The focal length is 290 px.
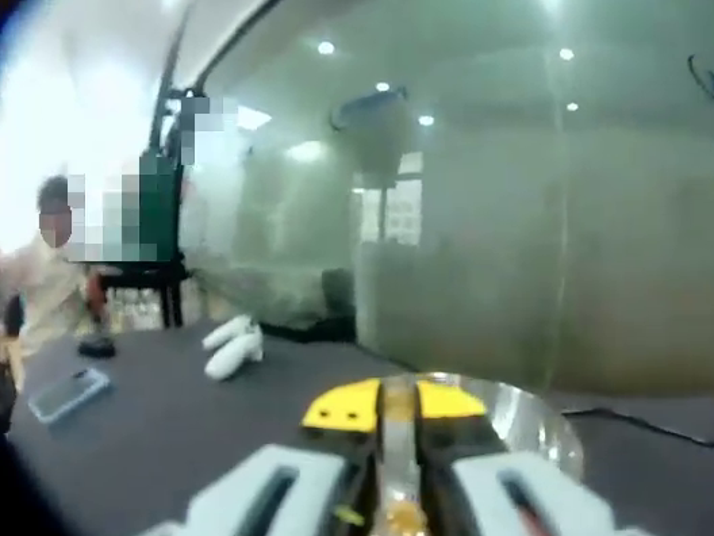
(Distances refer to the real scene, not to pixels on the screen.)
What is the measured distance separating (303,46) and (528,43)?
2.512ft

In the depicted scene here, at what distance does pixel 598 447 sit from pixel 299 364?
0.47m

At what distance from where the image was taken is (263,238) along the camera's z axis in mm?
918

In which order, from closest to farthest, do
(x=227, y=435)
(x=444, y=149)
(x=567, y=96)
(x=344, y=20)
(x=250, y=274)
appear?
(x=227, y=435) < (x=567, y=96) < (x=444, y=149) < (x=344, y=20) < (x=250, y=274)

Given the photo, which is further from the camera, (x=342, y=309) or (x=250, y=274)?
(x=250, y=274)

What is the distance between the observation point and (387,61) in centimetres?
53.6

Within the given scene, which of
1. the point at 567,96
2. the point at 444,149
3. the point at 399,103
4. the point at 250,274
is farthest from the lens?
the point at 250,274

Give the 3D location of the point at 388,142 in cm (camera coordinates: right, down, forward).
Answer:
(6.1, -26.1, 55.1)

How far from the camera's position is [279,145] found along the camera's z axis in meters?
0.84

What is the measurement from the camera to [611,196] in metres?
0.28

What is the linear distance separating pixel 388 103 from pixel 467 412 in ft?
2.02

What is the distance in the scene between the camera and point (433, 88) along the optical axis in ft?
1.54

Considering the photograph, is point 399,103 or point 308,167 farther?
point 308,167

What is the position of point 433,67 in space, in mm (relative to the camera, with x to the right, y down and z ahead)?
(143, -412, 463)

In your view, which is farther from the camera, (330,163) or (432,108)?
(330,163)

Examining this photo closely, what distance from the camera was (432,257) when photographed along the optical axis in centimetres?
51.0

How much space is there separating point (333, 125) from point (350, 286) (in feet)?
1.33

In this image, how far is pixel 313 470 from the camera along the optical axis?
0.05 metres

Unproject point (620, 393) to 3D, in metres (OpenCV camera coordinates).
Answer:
(0.407, 0.215, 0.274)

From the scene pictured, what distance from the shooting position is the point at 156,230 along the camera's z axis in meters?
0.67

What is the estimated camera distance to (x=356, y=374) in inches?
17.79

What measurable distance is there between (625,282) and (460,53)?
515 millimetres

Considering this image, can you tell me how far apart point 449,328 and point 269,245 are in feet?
2.05
